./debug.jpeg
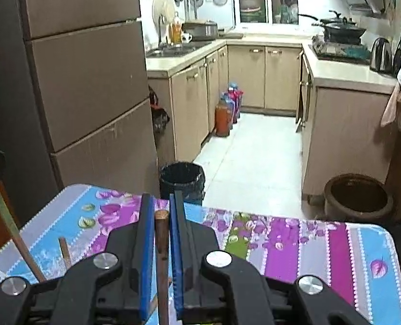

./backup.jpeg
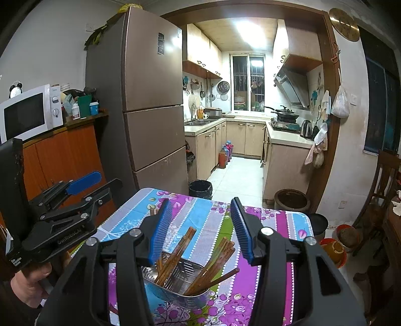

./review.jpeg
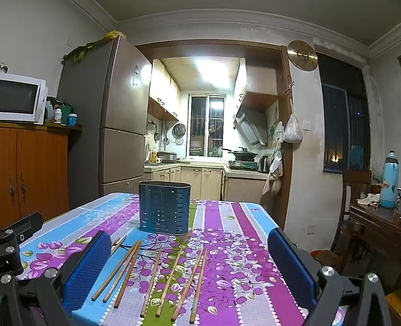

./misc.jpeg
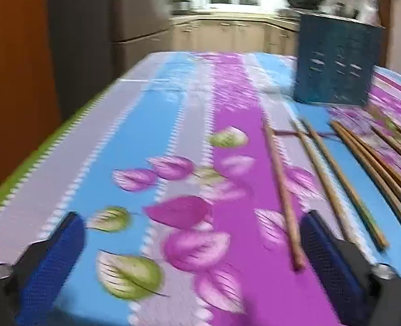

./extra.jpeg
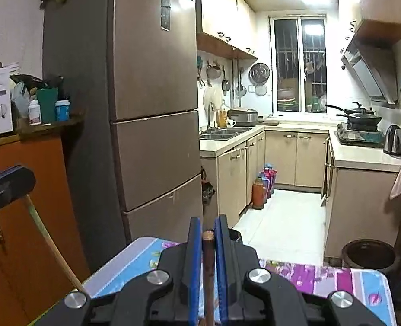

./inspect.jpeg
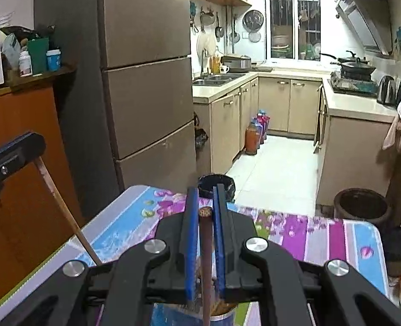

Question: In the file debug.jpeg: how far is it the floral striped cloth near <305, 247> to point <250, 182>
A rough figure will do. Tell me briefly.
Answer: It comes to 5 feet.

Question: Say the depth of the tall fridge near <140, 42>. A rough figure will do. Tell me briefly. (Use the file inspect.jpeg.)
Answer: It's 3 feet away.

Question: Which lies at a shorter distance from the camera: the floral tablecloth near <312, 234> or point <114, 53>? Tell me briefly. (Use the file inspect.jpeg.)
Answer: Closer: the floral tablecloth near <312, 234>

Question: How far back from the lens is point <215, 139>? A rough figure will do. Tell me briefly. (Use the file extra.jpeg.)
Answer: Roughly 7 feet.

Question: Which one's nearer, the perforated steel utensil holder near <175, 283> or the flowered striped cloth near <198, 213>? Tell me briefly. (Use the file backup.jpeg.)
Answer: Should be the perforated steel utensil holder.

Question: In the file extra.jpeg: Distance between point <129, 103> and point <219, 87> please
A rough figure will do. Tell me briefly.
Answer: Around 8 feet.

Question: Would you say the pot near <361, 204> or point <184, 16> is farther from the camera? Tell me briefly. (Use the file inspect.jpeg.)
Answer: The pot near <361, 204>, I'd say.

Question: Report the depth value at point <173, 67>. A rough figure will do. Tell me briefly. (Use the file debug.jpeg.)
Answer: Somewhere near 5 feet.

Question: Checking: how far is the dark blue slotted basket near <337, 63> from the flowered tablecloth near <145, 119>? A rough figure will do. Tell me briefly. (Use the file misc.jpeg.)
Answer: It's about 1 foot.

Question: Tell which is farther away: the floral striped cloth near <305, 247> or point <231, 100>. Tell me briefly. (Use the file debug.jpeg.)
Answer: It's point <231, 100>.

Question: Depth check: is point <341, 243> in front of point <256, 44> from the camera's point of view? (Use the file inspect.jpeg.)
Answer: Yep.

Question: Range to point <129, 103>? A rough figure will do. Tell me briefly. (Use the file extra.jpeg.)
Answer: Estimated at 3 feet.

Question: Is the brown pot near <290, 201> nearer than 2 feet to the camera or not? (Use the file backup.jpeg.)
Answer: Nope.

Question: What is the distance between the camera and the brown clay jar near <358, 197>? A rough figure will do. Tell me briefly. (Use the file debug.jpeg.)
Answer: Somewhere near 5 feet.

